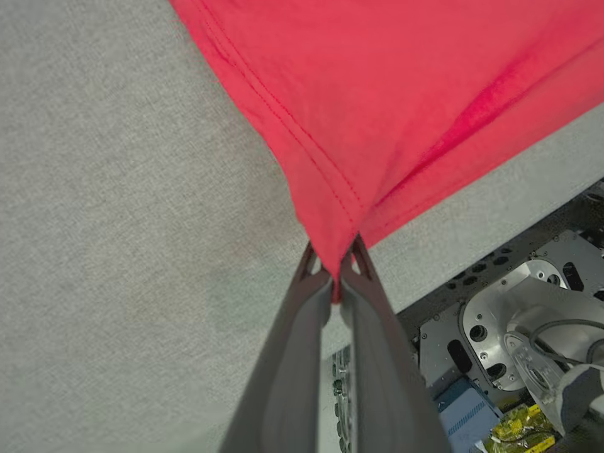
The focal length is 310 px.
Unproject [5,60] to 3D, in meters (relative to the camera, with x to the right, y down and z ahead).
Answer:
(-0.185, -0.104, 0.190)

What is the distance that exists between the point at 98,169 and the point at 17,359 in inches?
5.73

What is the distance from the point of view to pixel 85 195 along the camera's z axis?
20.2 cm

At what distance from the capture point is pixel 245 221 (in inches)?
8.17

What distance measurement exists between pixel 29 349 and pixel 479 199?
13.15 inches

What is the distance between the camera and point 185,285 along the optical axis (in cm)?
21.4

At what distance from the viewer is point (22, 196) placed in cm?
20.2

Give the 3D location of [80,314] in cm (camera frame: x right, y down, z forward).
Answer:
(-14.8, 5.9, 21.4)

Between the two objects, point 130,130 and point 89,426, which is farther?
point 89,426

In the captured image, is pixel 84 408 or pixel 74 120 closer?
pixel 74 120

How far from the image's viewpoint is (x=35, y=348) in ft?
0.71

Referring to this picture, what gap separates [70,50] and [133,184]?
3.52 inches

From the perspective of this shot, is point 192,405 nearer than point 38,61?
No

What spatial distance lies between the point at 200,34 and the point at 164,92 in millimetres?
41

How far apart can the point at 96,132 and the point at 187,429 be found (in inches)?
8.38

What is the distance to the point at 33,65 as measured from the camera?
191 mm

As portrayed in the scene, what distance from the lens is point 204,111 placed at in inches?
7.65

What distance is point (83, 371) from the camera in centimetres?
22.0

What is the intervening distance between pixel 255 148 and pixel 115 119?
0.09 meters

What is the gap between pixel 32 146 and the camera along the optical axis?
0.648 feet

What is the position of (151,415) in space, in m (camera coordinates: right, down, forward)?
(-0.107, 0.135, 0.225)
